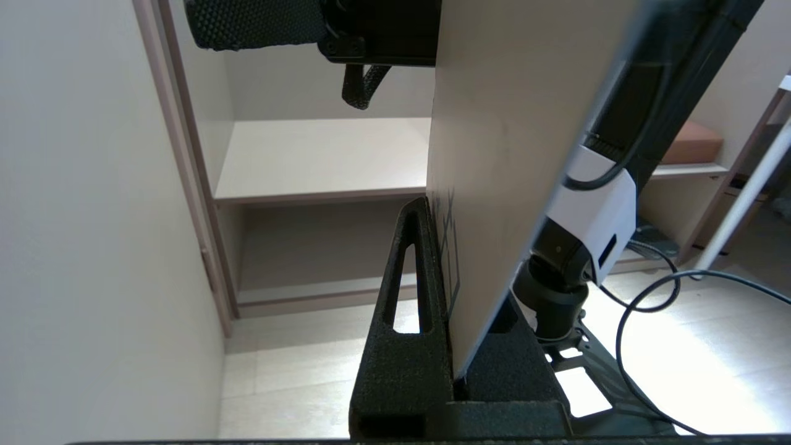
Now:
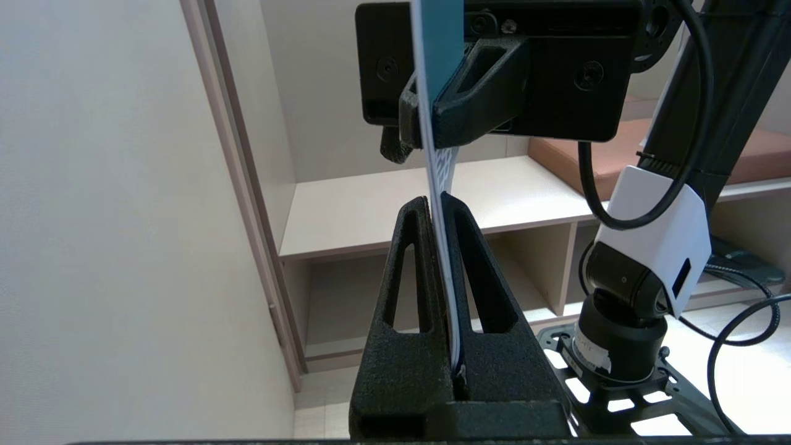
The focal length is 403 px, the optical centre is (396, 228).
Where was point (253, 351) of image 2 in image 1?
[184, 296]
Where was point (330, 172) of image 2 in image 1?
[273, 112]
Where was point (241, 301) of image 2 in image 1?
[172, 245]
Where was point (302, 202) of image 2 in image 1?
[241, 142]
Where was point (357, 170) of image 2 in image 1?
[302, 113]
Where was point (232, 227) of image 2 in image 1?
[163, 165]
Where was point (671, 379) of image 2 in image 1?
[584, 338]
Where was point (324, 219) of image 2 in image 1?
[264, 163]
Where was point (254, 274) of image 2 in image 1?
[186, 216]
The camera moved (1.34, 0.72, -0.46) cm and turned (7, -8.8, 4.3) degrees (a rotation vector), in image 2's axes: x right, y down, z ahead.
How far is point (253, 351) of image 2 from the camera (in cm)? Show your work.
Match in image 1: (184, 296)
Lens distortion: small
With the camera's turn undone = (184, 296) rotated by (-7, 8.8, -4.3) degrees = (260, 355)
Disparity in x = 260 - 253 = 7 px, too small to triangulate
Depth by eye ~ 76.8 cm
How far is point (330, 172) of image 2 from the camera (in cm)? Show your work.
Match in image 1: (273, 112)
Lens distortion: small
With the camera's turn undone = (273, 112) rotated by (-7, 8.8, -4.3) degrees = (334, 173)
Disparity in x = 334 - 330 = 4 px, too small to triangulate
Depth by eye ~ 140.0 cm
